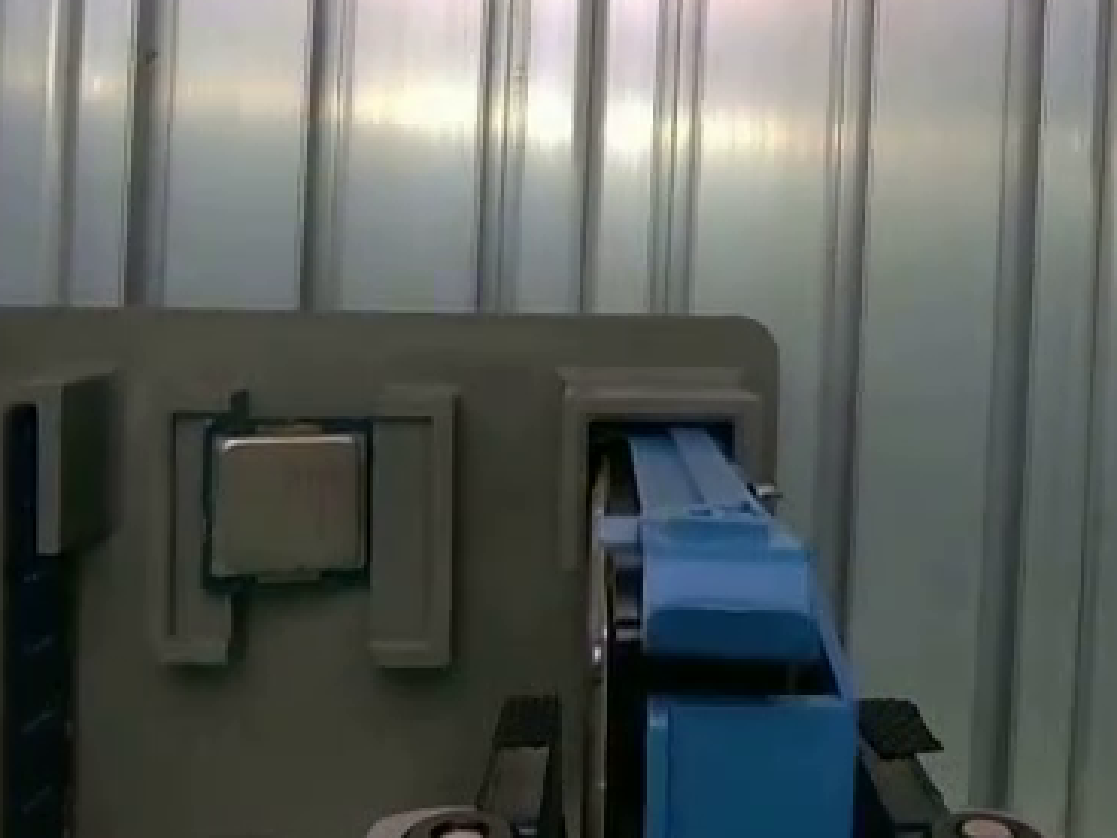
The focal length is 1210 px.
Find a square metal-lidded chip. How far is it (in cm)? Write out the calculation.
Location: (283, 508)
Opposite edges: (210, 502), (365, 502)
Span in the image = 365 - 210 = 155 px
Real span ≈ 3.2 cm
Distance from the camera = focal length × real span / span in the image = 1210 × 3.2 / 155 = 25.0 cm
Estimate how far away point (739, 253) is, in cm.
27.6
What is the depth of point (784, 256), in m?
0.276
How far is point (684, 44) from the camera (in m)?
0.277
